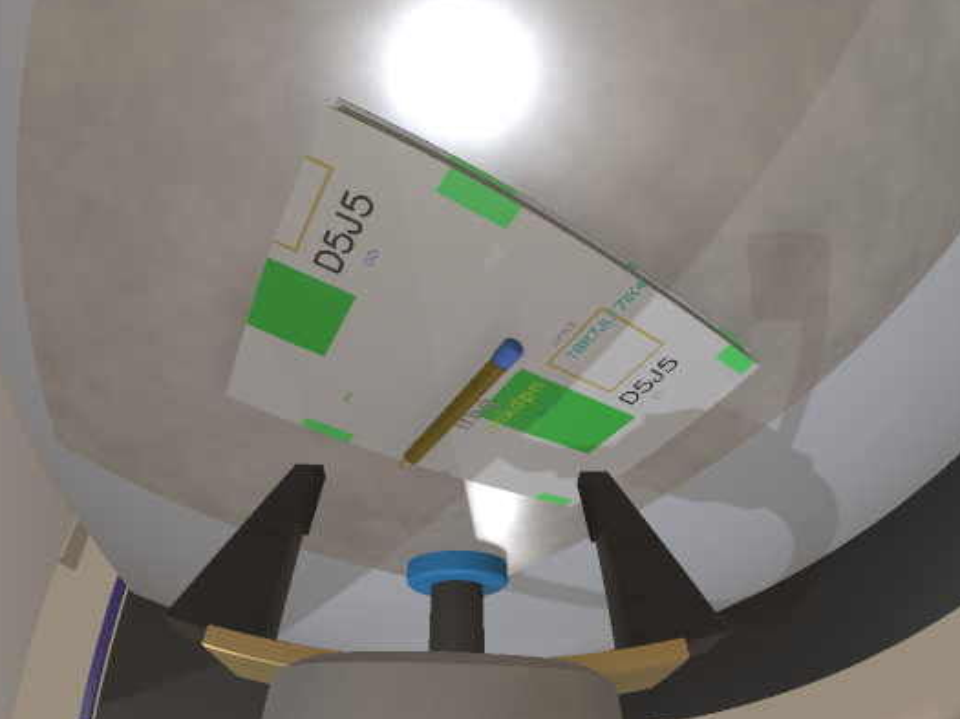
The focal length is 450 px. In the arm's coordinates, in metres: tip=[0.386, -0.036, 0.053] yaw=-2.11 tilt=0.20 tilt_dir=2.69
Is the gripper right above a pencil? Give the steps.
Pencil: pixel (465, 399)
Going straight down, the gripper lands at: (451, 365)
Offset right in the picture ≈ 0.006 m
Offset up in the picture ≈ -0.012 m
Picture right, in the arm's axes = (cos(yaw), sin(yaw)) = (cos(-2.11), sin(-2.11)) = (-0.513, -0.858)
Picture up, in the arm's axes = (-sin(yaw), cos(yaw)) = (0.858, -0.513)
Move = offset right · picture right + offset up · picture up = 0.006 · (-0.513, -0.858) + (-0.012) · (0.858, -0.513) = (-0.013, 0.001) m
Goal = tip + move = (0.386, -0.036) + (-0.013, 0.001) = (0.373, -0.035) m
Length of the move = √((-0.013)² + 0.001²) = 0.013 m
Lined up (within 0.02 m)? 0.013 < 0.02, so yes
